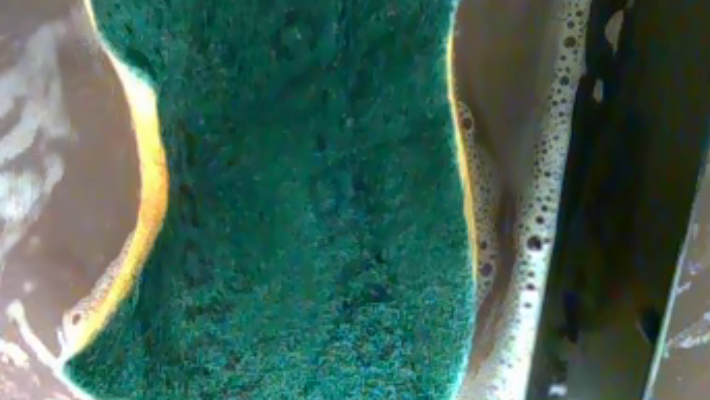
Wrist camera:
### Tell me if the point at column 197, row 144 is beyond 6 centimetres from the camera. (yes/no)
yes

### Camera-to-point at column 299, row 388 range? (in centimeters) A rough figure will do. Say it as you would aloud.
ten centimetres

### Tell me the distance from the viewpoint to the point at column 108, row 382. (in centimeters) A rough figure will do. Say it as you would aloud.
ten centimetres

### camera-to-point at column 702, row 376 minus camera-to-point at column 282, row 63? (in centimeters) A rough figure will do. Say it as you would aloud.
six centimetres

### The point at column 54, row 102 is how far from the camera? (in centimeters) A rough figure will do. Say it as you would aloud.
twelve centimetres

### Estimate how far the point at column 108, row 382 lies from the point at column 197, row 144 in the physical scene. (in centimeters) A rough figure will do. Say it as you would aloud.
four centimetres

